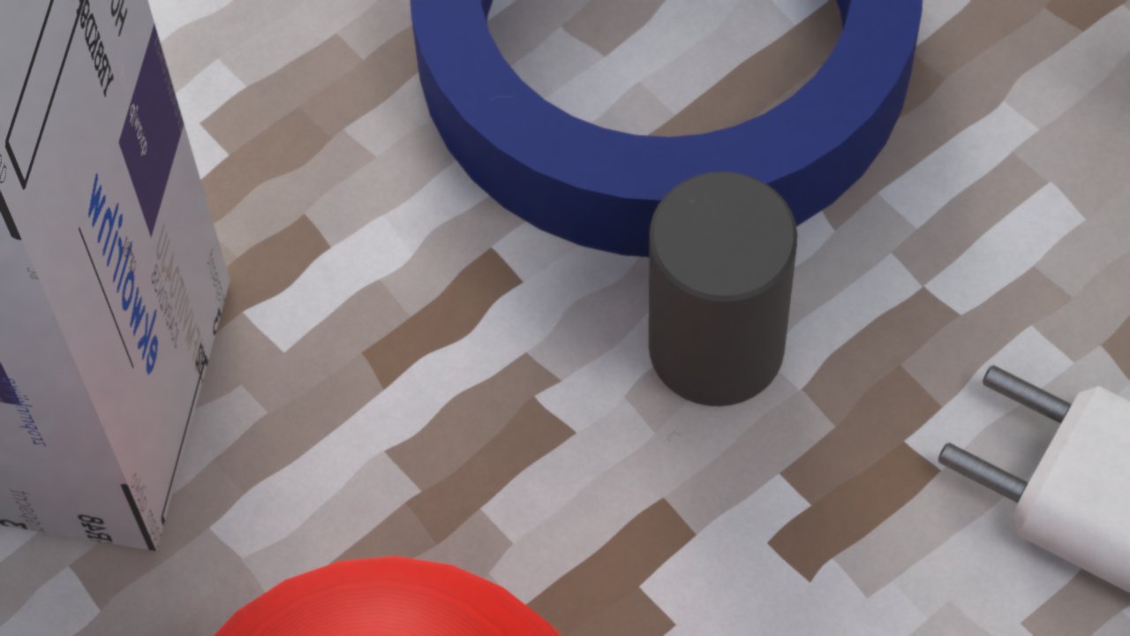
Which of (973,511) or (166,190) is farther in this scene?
(973,511)

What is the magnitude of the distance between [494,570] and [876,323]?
0.301ft

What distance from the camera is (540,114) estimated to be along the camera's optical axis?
52.6 centimetres

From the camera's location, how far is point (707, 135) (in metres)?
0.523

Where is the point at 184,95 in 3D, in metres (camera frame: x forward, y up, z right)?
(0.558, 0.047, -0.080)

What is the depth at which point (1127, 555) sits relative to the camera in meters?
0.492

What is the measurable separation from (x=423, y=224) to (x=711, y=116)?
64 millimetres

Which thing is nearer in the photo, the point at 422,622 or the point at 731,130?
the point at 422,622

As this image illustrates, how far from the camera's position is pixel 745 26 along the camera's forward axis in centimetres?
56.2

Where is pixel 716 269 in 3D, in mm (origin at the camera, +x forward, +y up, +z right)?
(483, 9, 28)

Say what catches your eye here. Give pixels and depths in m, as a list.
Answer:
- plug (1068, 478): 0.498 m

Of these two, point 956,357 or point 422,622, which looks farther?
point 956,357

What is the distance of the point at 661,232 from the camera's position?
0.487m

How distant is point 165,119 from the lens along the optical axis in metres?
0.469

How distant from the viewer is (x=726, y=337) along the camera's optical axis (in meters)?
0.495

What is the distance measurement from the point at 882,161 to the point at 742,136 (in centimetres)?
3.9

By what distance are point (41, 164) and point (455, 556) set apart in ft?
0.462

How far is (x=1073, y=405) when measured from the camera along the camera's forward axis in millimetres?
507
